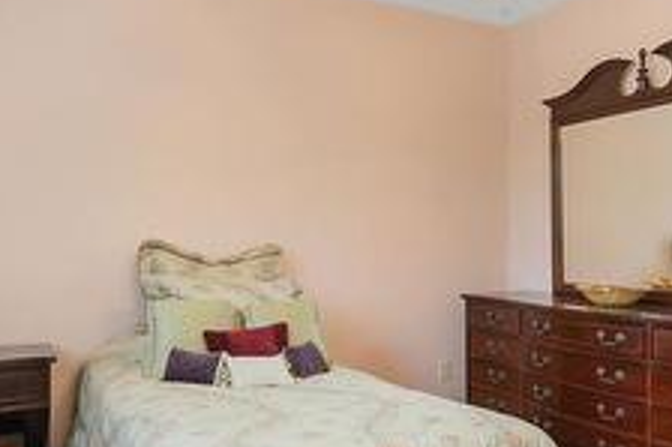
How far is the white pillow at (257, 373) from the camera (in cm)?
286.3
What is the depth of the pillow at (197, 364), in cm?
285.7
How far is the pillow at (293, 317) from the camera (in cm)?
331.2
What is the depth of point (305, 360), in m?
3.047
